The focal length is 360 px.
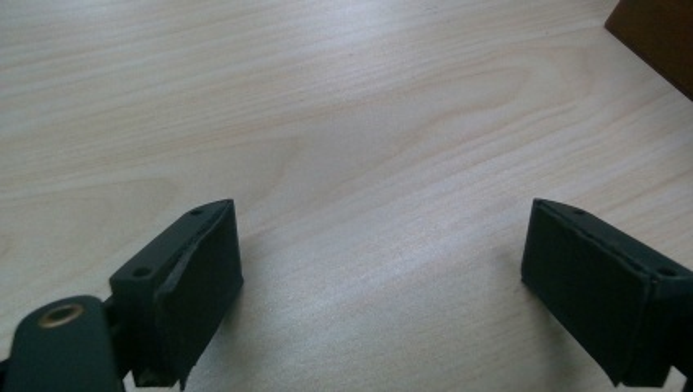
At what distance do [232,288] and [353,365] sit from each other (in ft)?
0.120

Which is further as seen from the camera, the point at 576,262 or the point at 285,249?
the point at 285,249

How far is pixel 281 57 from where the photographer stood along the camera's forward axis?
145mm

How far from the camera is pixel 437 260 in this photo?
0.104 metres

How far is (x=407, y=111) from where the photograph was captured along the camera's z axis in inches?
5.17

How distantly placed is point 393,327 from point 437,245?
27mm

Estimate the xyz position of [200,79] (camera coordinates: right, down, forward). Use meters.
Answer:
(-0.058, -0.046, 0.139)

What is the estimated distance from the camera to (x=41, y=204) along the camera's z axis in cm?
11.3

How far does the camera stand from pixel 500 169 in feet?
0.391

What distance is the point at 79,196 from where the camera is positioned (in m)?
0.114

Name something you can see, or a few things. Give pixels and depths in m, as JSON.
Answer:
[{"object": "box", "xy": [659, 38], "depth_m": 0.137}]

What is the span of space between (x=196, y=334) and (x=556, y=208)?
3.19 inches

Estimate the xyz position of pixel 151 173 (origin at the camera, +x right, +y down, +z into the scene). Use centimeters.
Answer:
(-6.5, -0.8, 11.8)

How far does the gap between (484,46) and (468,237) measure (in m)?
0.089

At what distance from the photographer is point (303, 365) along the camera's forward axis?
0.090 m

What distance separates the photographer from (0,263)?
103 mm

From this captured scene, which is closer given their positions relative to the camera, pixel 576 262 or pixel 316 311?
pixel 576 262

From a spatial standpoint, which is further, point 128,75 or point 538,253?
point 128,75
